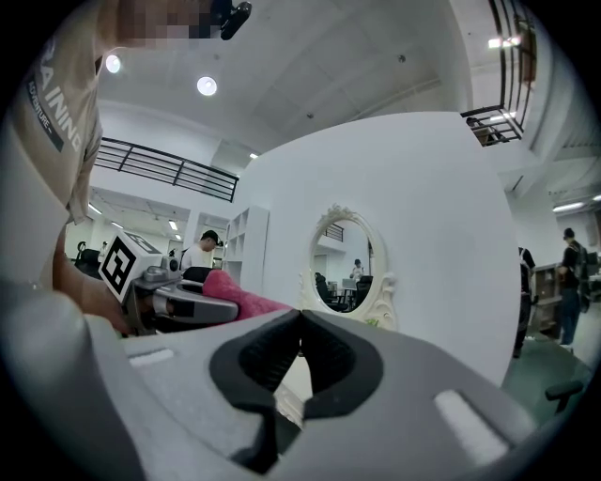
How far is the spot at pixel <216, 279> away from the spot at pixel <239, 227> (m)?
1.690 m
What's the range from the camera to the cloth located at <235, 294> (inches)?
6.9 in
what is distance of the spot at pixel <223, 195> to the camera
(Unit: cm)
343.8 cm
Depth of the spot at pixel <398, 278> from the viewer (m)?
0.608 m
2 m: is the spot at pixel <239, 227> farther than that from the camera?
no
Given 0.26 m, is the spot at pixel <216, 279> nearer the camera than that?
yes
